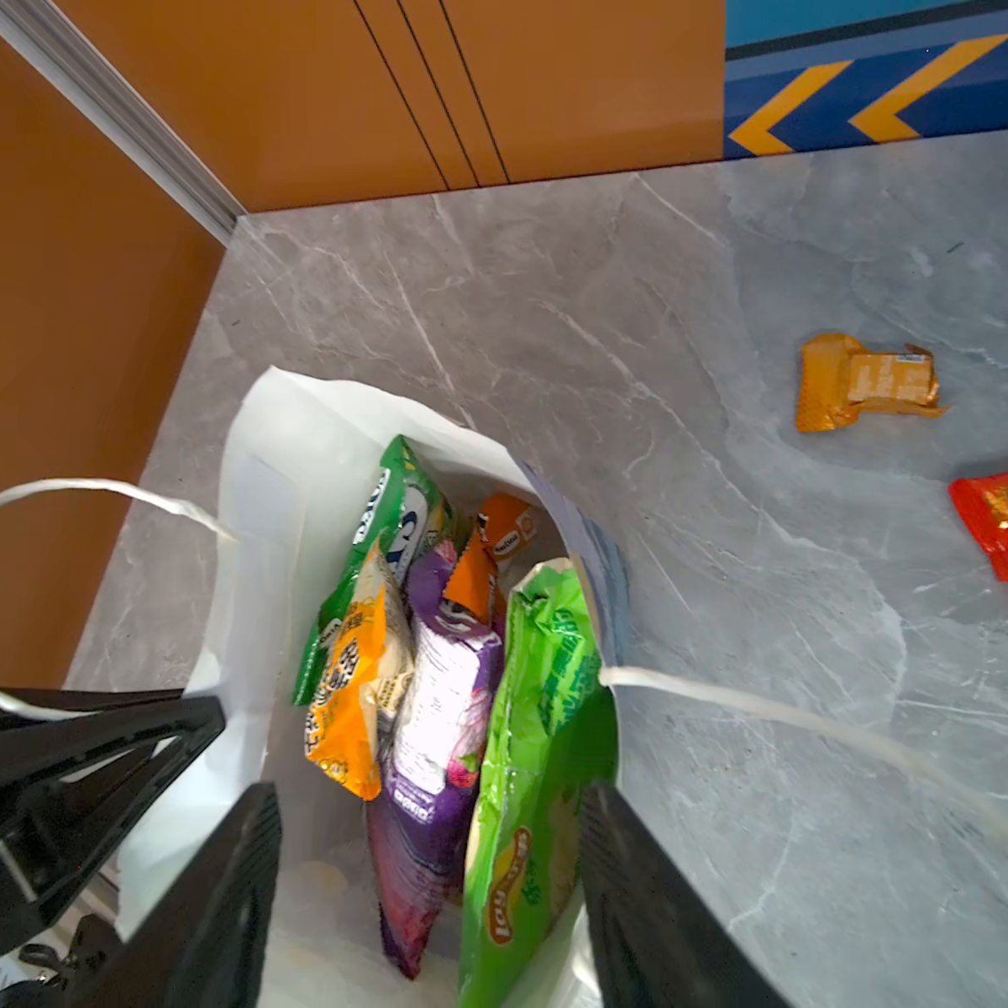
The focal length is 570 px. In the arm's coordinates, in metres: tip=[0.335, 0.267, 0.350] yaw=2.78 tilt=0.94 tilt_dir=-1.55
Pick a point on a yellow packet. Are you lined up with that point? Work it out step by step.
Yellow packet: at (354, 708)
Where the gripper would land, going straight down: (649, 747)
Offset right in the picture ≈ -0.087 m
Offset up in the picture ≈ 0.020 m
Picture right, in the arm's axes = (cos(yaw), sin(yaw)) = (cos(2.78), sin(2.78)) = (-0.935, 0.354)
Picture up, in the arm's axes = (-sin(yaw), cos(yaw)) = (-0.354, -0.935)
Move = offset right × picture right + offset up × picture up = -0.087 × (-0.935, 0.354) + 0.020 × (-0.354, -0.935) = (0.074, -0.049) m
Target = tip + move = (0.335, 0.267) + (0.074, -0.049) = (0.409, 0.218) m
Length of the move = √(0.074² + (-0.049)²) = 0.089 m
Lined up (within 0.02 m)? 0.089 ≥ 0.02, so no
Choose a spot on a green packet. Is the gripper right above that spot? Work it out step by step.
Green packet: at (555, 732)
Where the gripper would land, going straight down: (649, 747)
Offset right in the picture ≈ -0.012 m
Offset up in the picture ≈ 0.011 m
Picture right, in the arm's axes = (cos(yaw), sin(yaw)) = (cos(2.78), sin(2.78)) = (-0.935, 0.354)
Picture up, in the arm's axes = (-sin(yaw), cos(yaw)) = (-0.354, -0.935)
Move = offset right × picture right + offset up × picture up = -0.012 × (-0.935, 0.354) + 0.011 × (-0.354, -0.935) = (0.007, -0.015) m
Target = tip + move = (0.335, 0.267) + (0.007, -0.015) = (0.342, 0.252) m
Length of the move = √(0.007² + (-0.015)²) = 0.017 m
Lined up (within 0.02 m)? 0.017 < 0.02, so yes
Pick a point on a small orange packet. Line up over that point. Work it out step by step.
Small orange packet: at (852, 383)
Where the gripper would land, going straight down: (649, 747)
Offset right in the picture ≈ 0.157 m
Offset up in the picture ≈ 0.208 m
Picture right, in the arm's axes = (cos(yaw), sin(yaw)) = (cos(2.78), sin(2.78)) = (-0.935, 0.354)
Picture up, in the arm's axes = (-sin(yaw), cos(yaw)) = (-0.354, -0.935)
Move = offset right × picture right + offset up × picture up = 0.157 × (-0.935, 0.354) + 0.208 × (-0.354, -0.935) = (-0.220, -0.139) m
Target = tip + move = (0.335, 0.267) + (-0.220, -0.139) = (0.115, 0.128) m
Length of the move = √((-0.220)² + (-0.139)²) = 0.260 m
Lined up already (within 0.02 m)? 0.260 ≥ 0.02, so no
